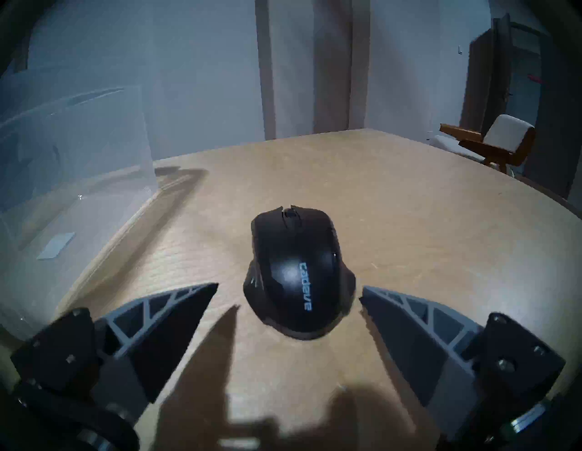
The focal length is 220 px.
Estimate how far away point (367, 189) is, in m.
0.279
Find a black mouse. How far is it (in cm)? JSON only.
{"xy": [300, 287], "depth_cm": 12.0}
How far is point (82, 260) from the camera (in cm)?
16.0
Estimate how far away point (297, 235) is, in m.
0.138
